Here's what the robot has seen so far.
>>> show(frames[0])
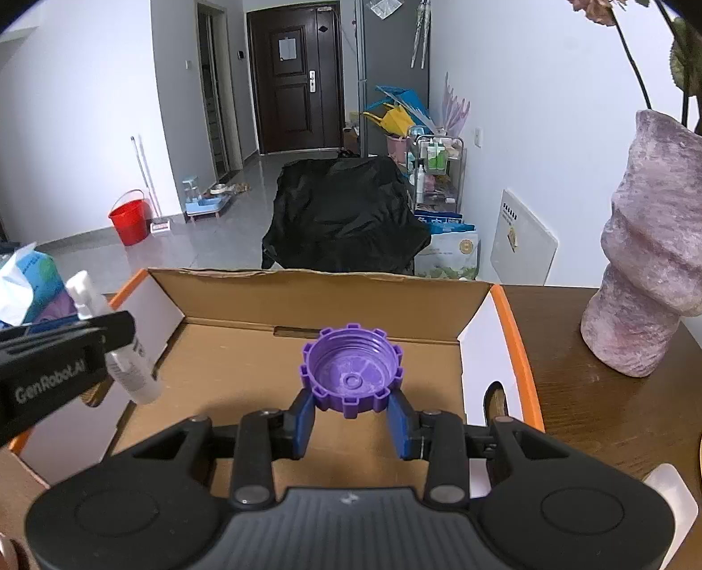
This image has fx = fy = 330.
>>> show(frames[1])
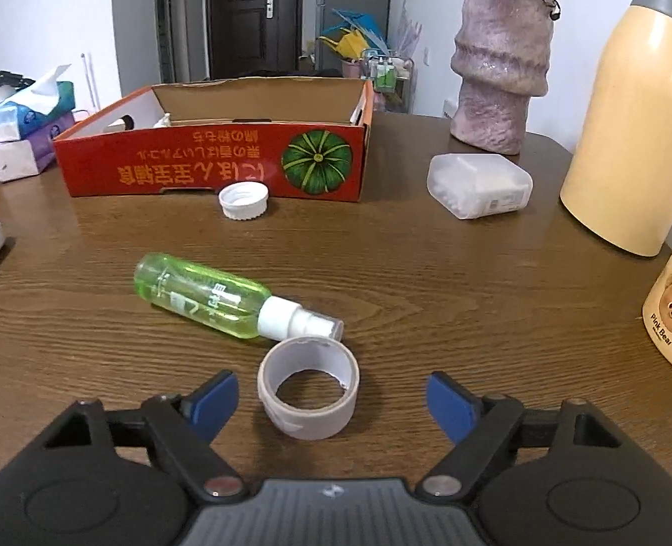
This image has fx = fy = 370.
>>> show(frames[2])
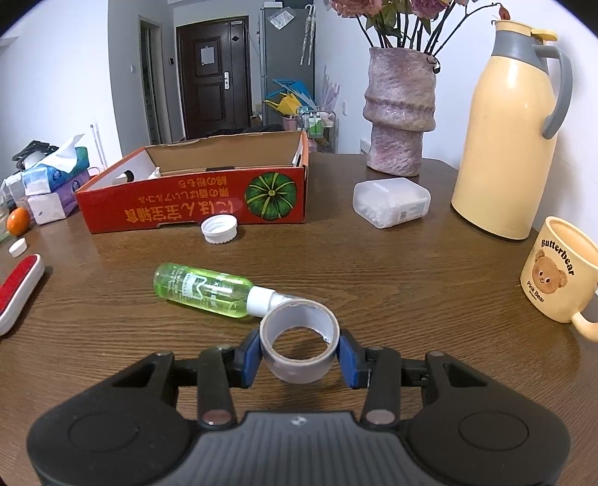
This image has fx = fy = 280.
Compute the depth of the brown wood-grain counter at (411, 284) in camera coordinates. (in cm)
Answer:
25 cm
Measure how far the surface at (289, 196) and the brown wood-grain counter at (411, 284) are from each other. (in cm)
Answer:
17 cm
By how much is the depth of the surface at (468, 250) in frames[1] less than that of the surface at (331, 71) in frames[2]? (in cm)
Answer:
151 cm
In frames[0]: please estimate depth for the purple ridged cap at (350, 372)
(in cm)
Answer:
16 cm
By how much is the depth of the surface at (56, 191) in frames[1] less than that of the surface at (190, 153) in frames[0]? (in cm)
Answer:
219 cm
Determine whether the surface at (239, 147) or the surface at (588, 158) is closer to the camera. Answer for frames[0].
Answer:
the surface at (588, 158)
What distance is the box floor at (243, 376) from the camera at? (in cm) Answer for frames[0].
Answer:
27 cm
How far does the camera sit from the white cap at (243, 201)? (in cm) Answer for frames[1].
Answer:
30 cm
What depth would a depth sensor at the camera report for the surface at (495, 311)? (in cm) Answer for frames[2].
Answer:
22 cm
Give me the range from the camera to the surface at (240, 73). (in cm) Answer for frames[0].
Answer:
341 cm
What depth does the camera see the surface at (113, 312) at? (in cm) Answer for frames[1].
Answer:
22 cm
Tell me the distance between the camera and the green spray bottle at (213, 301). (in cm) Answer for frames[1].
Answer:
20 cm
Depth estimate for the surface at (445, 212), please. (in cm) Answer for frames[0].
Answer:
177 cm
